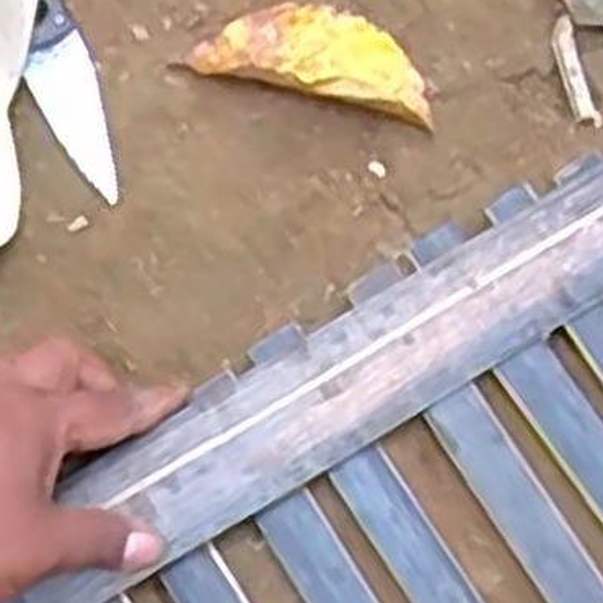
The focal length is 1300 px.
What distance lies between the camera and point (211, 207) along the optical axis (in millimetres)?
572

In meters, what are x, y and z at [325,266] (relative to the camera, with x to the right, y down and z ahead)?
(0.010, -0.015, 0.565)

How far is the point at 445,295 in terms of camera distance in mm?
534

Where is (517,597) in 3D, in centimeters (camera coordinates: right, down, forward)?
(8.9, 12.1, 52.6)

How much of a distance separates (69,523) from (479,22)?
0.292 m

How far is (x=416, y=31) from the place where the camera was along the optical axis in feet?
1.956

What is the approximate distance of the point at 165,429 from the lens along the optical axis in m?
0.521

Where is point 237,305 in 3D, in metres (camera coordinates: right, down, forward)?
(-0.028, 0.002, 0.559)

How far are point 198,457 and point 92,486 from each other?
1.73 inches

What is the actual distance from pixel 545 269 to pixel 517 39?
11.9 cm

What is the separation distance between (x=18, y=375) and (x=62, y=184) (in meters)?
0.108

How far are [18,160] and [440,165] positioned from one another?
0.610 ft

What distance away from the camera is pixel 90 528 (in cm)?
48.0

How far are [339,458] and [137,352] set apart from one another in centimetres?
10.1

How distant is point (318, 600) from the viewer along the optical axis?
0.512 m

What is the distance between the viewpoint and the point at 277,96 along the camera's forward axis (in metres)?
0.587

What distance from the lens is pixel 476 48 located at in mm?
592

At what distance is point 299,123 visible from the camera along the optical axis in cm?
58.4
